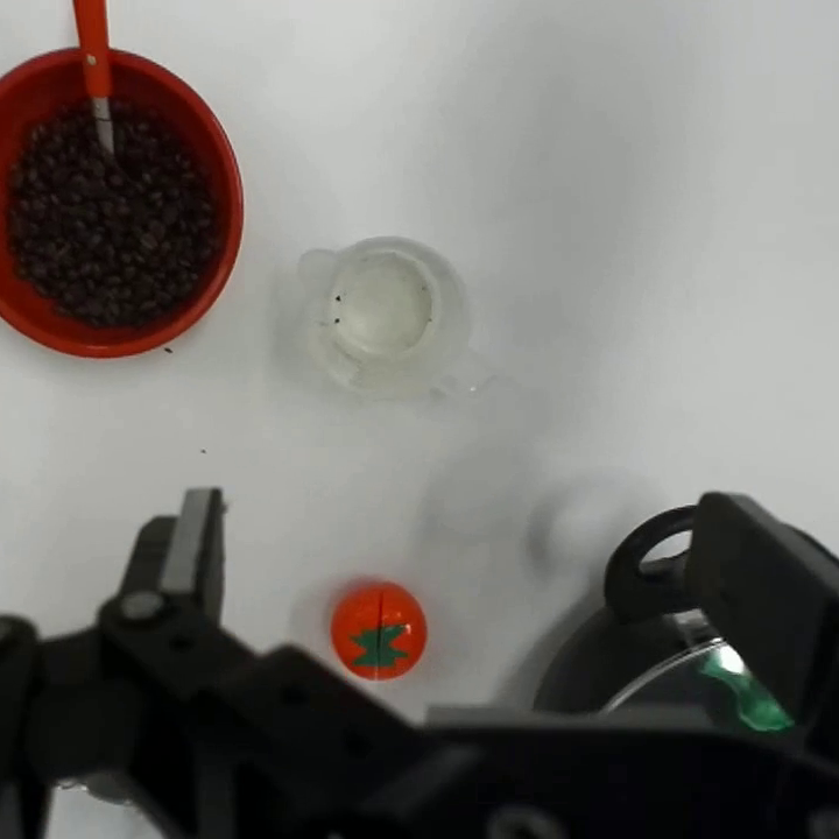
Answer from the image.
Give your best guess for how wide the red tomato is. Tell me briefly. Around 61 millimetres, I'd say.
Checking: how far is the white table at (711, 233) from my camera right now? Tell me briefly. About 491 millimetres from the camera.
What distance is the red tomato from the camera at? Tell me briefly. Approximately 530 millimetres.
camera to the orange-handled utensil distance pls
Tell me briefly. It's roughly 430 millimetres from the lens.
